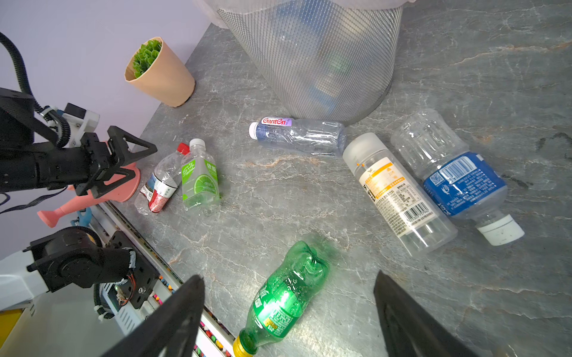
how far to strafe and how far to raise or lower to aim at the green bottle at (283, 298)
(1) 0.2 inches left, then 6.2 inches up
(2) 0.2 inches left, then 6.2 inches down
Answer: (2) 0.2 inches left, then 6.2 inches down
Along the line the hand is pointing, how far ahead of the fingertips does the green bottle at (283, 298) lie?
(1) 8.0 inches
(2) 16.8 inches
(3) 3.8 inches
Answer: (3) 3.8 inches
What forward distance along the tool axis separates the fingertips from the white-and-yellow label at (406, 211)?
(1) 4.9 inches
(2) 8.9 inches
(3) 1.5 inches
(4) 2.7 inches
Answer: (1) 4.9 inches
What distance separates the blue label at (465, 180) from the camera?
(1) 6.1 inches
(2) 8.5 inches
(3) 4.3 inches
Answer: (2) 8.5 inches
Need the left-right offset of the blue label at (465, 180) wrt the fingertips.
(1) 7.6 inches left
(2) 7.6 inches right
Answer: (2) 7.6 inches right
